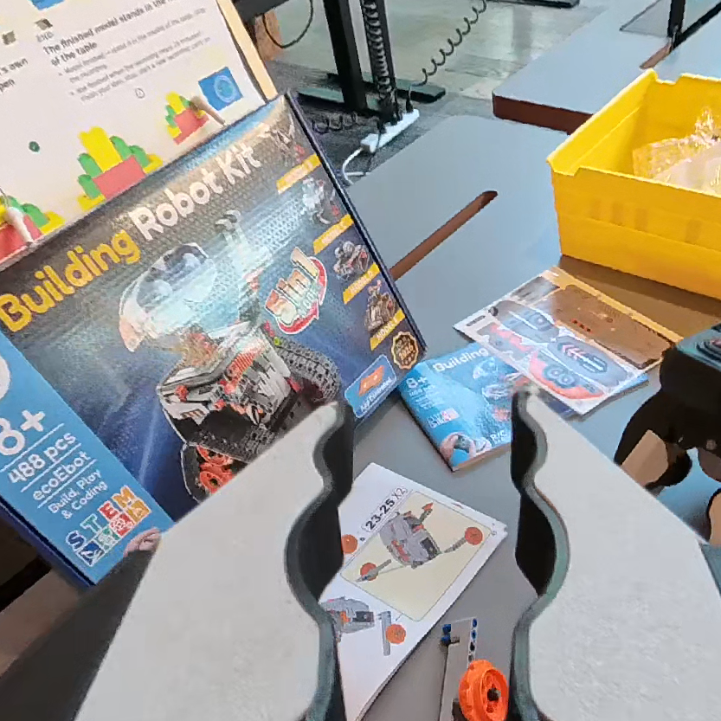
The surface at 717,581 sits 8 centimetres from the camera.
Relative to the camera, the blue kit box at 145,348 sits at a depth of 45 centimetres.
Along the camera's viewing axis, the surface at 329,248 is 54 centimetres out.
The segment joining the surface at 584,1 and the blue kit box at 145,348 has a length of 356 centimetres.
